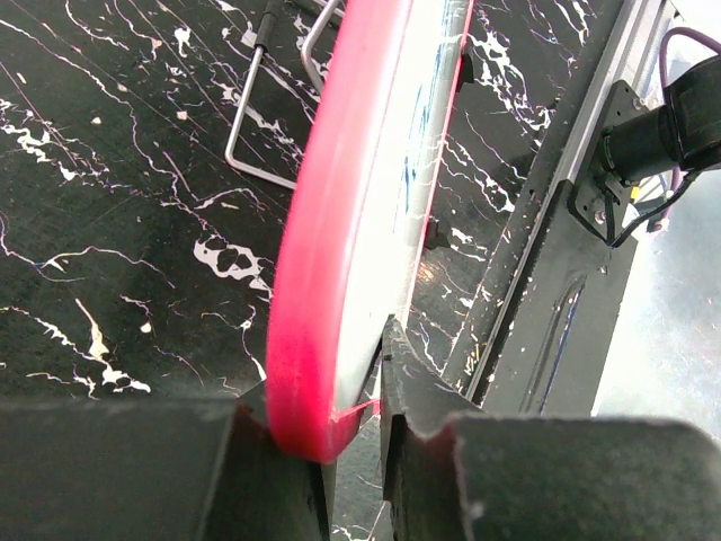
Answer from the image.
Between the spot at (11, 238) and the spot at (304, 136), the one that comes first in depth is the spot at (11, 238).
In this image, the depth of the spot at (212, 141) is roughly 11 in.
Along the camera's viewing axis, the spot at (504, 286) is 15 in out.
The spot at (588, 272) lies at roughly 17 in from the camera.
